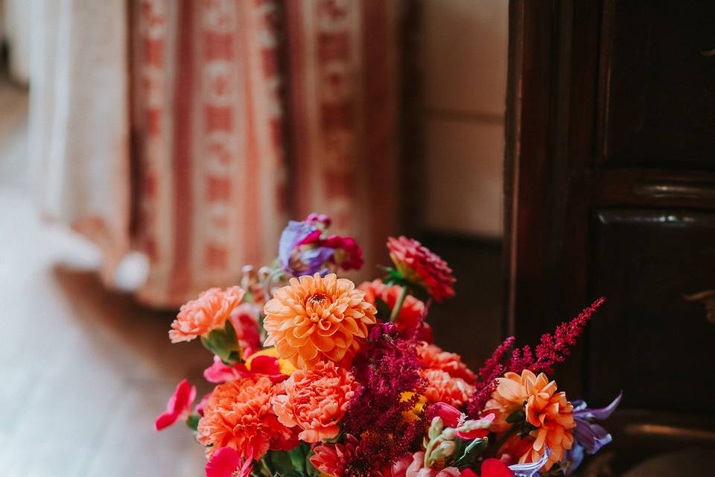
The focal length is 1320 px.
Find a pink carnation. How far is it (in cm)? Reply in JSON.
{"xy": [316, 401], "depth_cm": 95.3}
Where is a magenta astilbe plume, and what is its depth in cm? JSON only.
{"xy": [526, 358], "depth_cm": 99.0}
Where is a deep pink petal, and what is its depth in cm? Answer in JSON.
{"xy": [176, 405], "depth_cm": 109.2}
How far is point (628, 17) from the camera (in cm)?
108.5
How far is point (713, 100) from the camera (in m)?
1.098
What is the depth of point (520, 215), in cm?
117.2
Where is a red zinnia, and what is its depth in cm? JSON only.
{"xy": [421, 267], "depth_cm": 108.0}
